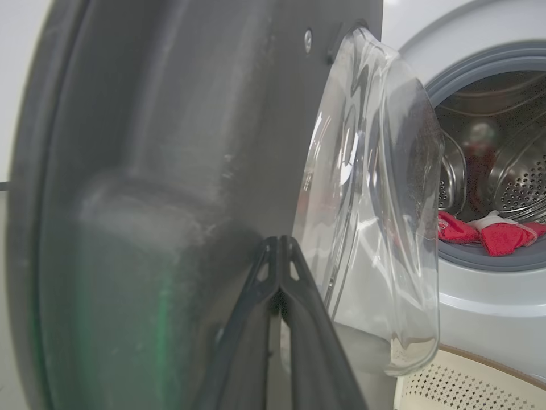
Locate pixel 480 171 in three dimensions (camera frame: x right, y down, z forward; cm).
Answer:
(55.4, -9.1, 72.3)

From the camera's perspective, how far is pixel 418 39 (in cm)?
39.0

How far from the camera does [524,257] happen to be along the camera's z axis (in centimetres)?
42.6

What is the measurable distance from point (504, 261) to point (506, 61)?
0.308m

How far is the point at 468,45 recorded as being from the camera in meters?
0.371

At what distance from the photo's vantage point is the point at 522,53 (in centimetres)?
34.2

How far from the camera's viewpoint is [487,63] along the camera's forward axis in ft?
1.200

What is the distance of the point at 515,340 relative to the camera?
45.6 cm

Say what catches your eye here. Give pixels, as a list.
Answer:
- door (142, 171)

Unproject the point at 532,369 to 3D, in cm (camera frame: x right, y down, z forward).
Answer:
(47.2, 30.0, 45.7)

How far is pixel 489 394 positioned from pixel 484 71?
57.0 cm

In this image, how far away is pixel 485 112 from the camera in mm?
664

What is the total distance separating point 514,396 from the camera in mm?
458

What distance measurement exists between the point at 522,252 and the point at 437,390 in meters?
0.327
